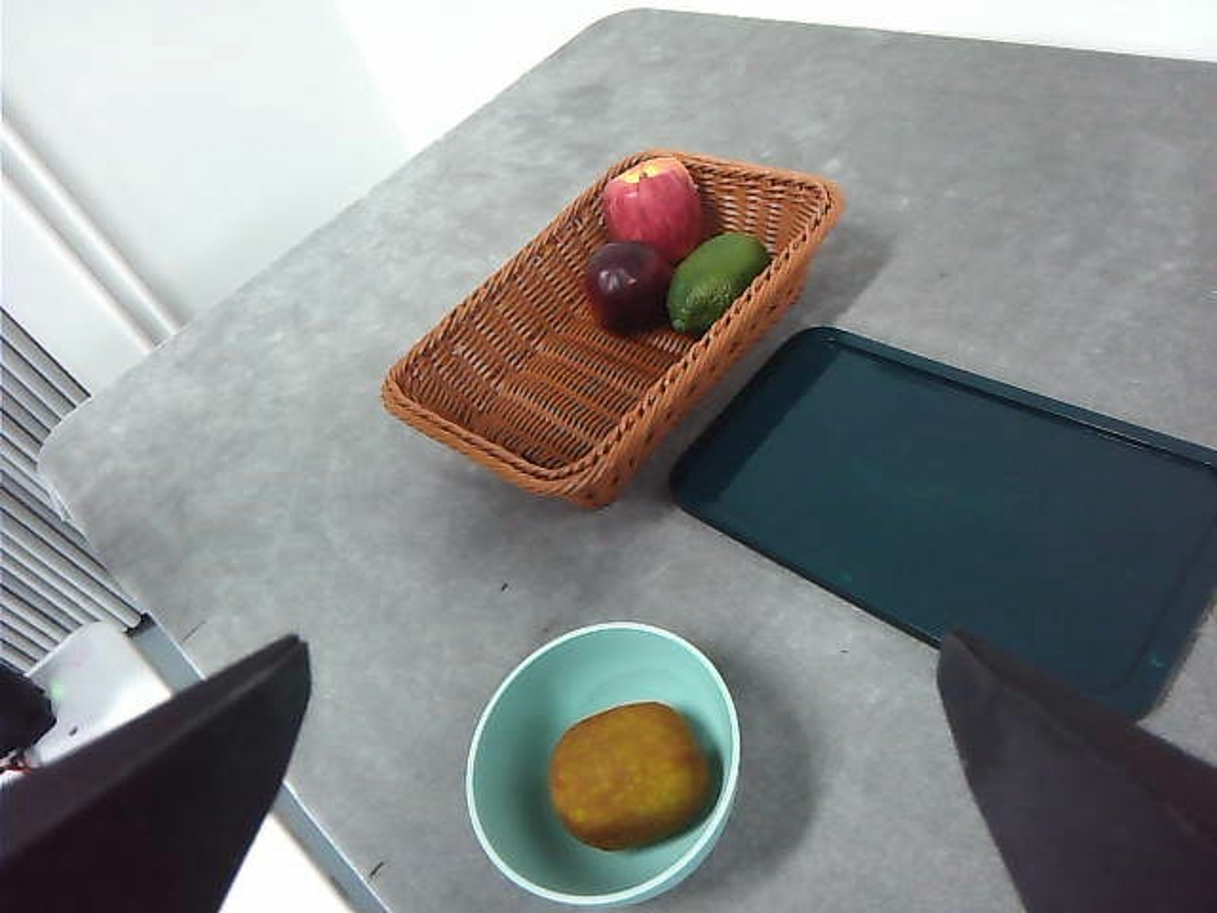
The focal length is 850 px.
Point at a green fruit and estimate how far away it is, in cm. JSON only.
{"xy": [714, 278], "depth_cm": 54.3}
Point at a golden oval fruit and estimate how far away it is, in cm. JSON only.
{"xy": [626, 775], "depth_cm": 37.1}
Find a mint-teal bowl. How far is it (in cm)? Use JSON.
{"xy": [514, 733], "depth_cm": 40.4}
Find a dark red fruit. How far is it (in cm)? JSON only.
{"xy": [626, 284], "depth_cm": 56.2}
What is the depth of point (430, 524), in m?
0.554
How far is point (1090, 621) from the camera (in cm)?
39.5
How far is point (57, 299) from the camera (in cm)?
130.8
